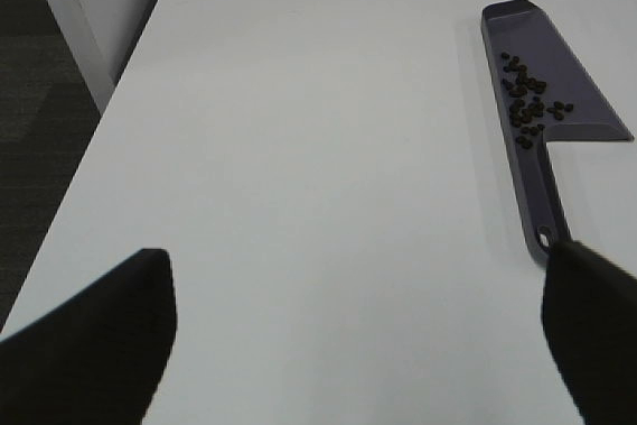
[INFO] side shift to align with the dustpan handle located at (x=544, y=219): 15.4 cm right.
[INFO] gripper advance to level with the dustpan handle: 28.7 cm.
